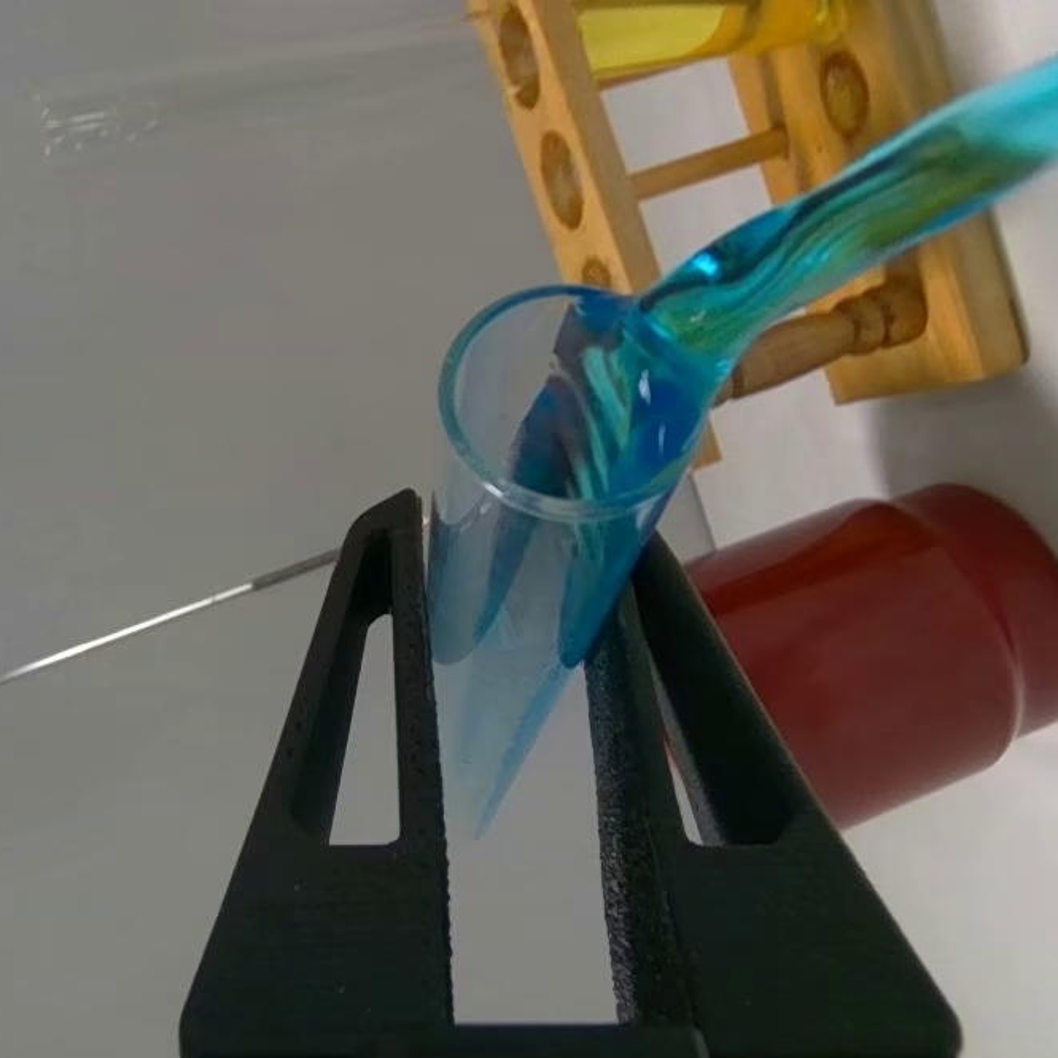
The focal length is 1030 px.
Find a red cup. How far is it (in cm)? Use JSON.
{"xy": [891, 606], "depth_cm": 24.6}
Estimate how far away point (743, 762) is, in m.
0.089
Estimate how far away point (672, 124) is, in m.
0.360
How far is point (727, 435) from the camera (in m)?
0.407
